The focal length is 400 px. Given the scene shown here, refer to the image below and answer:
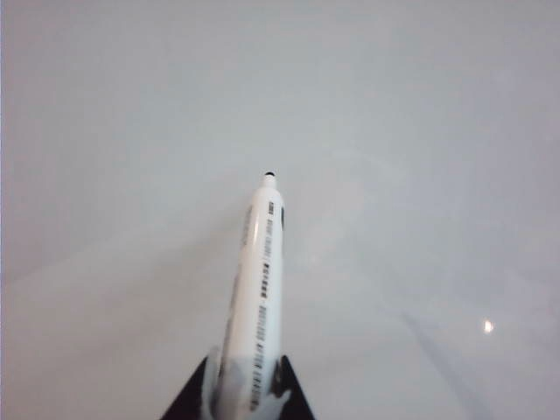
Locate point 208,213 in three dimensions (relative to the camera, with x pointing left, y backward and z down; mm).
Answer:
(48, -249, 3)

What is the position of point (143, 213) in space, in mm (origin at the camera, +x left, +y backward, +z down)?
(96, -271, 3)

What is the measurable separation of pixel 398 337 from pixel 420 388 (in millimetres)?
31

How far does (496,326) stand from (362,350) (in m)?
0.071

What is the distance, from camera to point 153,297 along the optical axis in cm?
28.7

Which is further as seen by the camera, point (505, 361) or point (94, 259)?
point (94, 259)

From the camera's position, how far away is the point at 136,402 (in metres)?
0.314

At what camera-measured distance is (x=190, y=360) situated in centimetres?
28.7

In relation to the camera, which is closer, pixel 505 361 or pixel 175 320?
pixel 505 361

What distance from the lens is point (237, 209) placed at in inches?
9.42

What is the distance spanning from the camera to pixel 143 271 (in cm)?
28.5

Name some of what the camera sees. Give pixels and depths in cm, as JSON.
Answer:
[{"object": "white marker pen", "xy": [258, 297], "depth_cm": 11.6}]

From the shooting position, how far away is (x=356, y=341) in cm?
22.9

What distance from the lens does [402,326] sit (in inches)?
8.47

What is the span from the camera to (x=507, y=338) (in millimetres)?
195

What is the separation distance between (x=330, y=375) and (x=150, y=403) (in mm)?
155
